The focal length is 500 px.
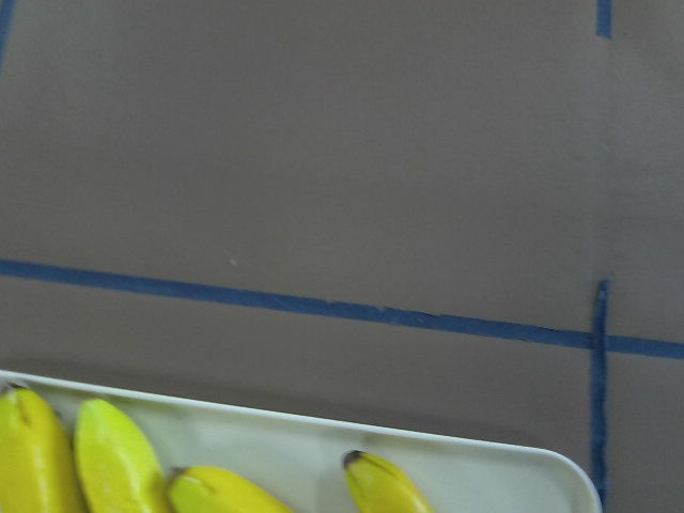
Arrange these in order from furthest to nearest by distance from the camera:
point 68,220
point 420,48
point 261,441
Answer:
point 420,48 → point 68,220 → point 261,441

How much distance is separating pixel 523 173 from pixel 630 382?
5.63 inches

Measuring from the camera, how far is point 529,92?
12.97 inches

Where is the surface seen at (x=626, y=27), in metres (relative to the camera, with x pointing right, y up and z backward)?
(0.194, 0.159, -0.338)

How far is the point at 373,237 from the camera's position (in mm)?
313

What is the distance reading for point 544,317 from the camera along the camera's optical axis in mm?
305

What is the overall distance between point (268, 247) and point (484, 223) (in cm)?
13.7

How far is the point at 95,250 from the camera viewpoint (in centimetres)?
31.0

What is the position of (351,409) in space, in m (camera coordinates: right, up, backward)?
(0.005, -0.090, -0.296)

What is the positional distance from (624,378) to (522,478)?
8.7 cm

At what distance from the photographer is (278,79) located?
0.329 meters

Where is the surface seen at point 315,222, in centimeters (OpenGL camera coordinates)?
(-1.7, 2.3, -31.4)

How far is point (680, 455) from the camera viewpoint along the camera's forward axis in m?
0.293

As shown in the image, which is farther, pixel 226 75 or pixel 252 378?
pixel 226 75

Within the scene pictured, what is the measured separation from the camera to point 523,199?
12.49 inches

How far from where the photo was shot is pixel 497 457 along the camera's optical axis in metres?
0.288

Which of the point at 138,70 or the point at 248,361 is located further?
the point at 138,70

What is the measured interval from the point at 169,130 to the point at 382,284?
170 millimetres

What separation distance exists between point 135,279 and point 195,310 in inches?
1.67

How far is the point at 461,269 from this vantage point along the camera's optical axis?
1.016 ft

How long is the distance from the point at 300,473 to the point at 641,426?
0.204 metres

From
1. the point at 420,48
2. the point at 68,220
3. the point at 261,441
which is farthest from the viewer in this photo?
the point at 420,48
